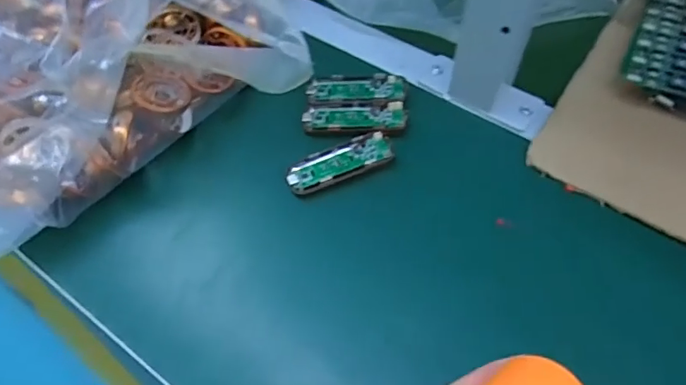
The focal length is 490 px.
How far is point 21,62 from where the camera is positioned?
350 millimetres

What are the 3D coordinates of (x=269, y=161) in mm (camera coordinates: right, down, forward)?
(-64, -27, 427)

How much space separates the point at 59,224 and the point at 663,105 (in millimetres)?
465

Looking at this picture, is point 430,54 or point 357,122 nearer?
point 357,122

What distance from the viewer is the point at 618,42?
0.44 m

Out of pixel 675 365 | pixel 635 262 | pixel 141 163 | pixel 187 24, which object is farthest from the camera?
pixel 187 24

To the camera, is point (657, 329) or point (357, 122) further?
point (357, 122)

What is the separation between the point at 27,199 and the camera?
1.089ft

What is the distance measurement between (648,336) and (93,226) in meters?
0.40

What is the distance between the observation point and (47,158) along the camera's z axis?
0.33m

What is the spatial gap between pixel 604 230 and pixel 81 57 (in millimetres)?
371

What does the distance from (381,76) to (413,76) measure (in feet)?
0.10

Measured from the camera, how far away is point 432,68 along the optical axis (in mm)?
428

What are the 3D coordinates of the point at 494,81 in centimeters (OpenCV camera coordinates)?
(12.7, -9.3, 40.9)

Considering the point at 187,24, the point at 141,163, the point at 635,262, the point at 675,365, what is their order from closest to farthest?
the point at 675,365 < the point at 635,262 < the point at 141,163 < the point at 187,24

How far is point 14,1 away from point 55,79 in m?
0.10

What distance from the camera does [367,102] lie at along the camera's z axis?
1.319 feet

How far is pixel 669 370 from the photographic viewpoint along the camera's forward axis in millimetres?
296

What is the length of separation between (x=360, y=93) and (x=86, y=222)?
0.779ft

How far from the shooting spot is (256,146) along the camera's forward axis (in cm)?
42.2

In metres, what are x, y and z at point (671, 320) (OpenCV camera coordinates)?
(0.209, 0.082, 0.312)

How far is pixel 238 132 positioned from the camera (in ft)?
1.36
